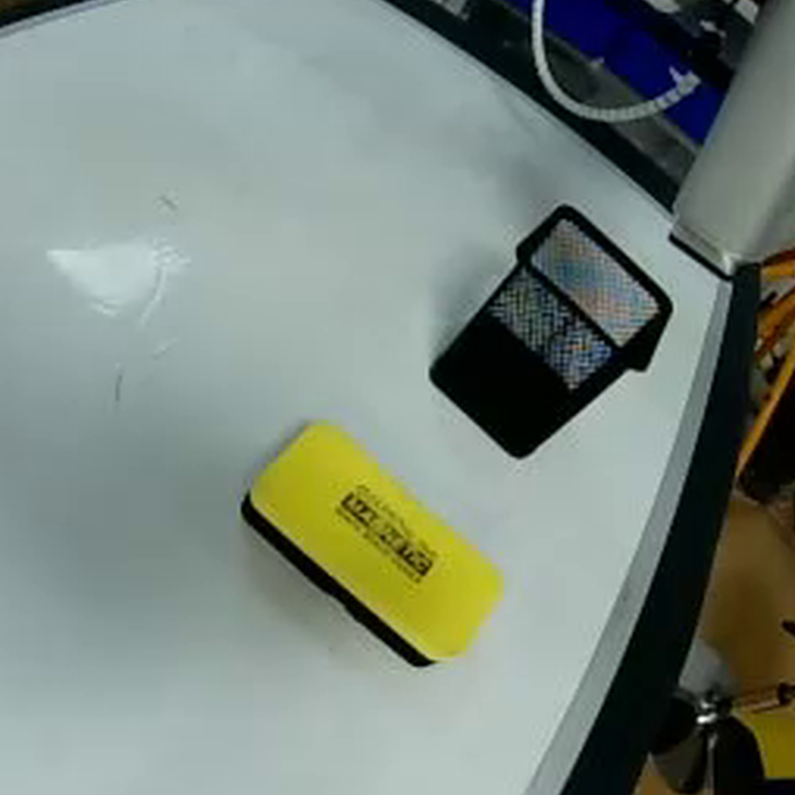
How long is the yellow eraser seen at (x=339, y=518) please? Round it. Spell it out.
Eleven centimetres
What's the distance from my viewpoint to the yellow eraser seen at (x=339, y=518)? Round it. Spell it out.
Twenty-seven centimetres
